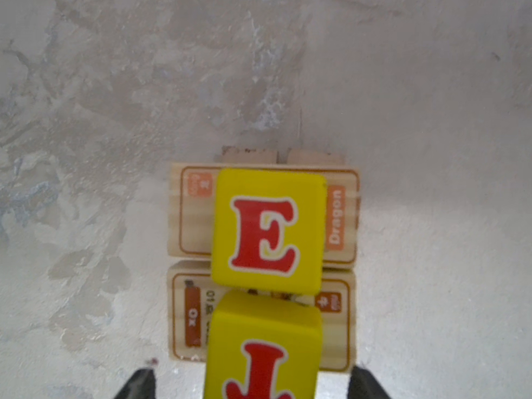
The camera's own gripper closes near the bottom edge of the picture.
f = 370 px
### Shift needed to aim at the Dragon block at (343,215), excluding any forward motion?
Right: 29 mm / up: 30 mm

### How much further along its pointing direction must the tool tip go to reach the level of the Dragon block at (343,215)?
About 34 mm

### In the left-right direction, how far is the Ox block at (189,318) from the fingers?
Left: 19 mm

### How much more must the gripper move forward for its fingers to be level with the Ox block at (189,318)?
About 27 mm

